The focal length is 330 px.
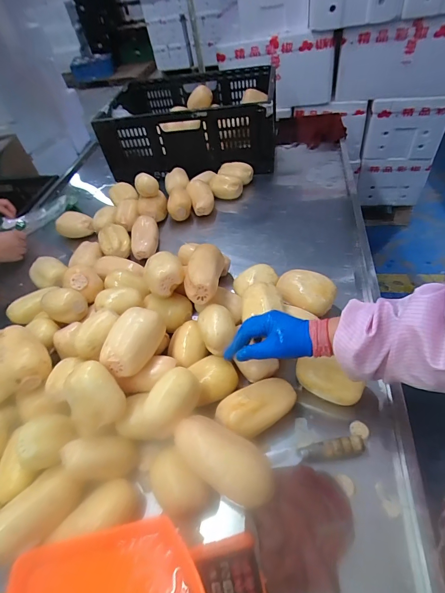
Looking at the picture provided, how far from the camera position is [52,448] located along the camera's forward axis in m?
0.503

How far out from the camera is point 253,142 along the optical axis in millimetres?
1056

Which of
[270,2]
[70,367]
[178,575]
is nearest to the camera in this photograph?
[178,575]

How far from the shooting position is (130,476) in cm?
53.7

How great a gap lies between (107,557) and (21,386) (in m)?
0.302

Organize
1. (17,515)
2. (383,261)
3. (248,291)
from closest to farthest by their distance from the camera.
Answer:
1. (17,515)
2. (248,291)
3. (383,261)

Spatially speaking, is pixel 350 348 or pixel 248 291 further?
pixel 248 291

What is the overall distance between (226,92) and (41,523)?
4.338 feet

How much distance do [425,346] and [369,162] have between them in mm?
1473

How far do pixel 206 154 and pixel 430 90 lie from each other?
1186 millimetres

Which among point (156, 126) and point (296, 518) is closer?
point (296, 518)

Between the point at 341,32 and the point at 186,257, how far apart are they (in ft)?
3.558

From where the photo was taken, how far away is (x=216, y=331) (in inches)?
22.59

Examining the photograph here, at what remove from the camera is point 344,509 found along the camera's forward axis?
467 mm

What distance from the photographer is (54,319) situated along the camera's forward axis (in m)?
0.680

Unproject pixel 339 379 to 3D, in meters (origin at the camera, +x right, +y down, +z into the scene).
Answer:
(0.191, 0.136, 0.534)

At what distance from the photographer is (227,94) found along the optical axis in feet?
3.957

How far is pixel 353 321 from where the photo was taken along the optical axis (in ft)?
1.435

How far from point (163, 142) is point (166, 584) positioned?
3.557 feet

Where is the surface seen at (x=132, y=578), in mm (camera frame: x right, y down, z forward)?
(-102, 320, 370)

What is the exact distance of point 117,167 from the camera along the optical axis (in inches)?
44.62

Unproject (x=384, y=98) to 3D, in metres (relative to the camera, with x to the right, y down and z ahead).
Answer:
(0.673, -0.826, 1.362)

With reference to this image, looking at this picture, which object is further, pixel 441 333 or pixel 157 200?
pixel 157 200
